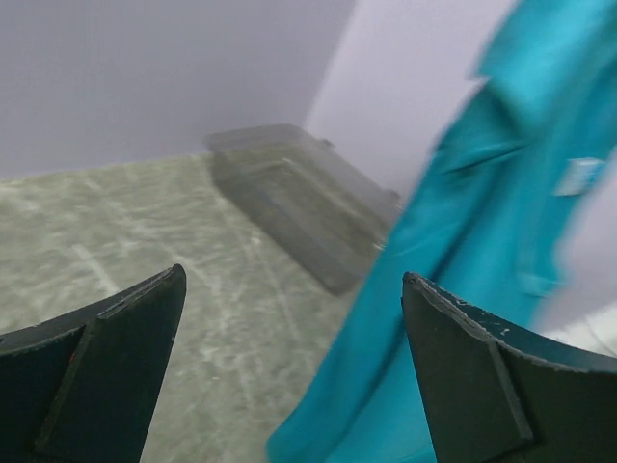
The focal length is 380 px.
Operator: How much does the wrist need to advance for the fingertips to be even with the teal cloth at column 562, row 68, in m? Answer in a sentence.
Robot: Along where the gripper points, the separation between its tips and the teal cloth at column 562, row 68 is 0.103 metres.
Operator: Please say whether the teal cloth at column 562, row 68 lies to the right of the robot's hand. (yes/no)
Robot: Yes
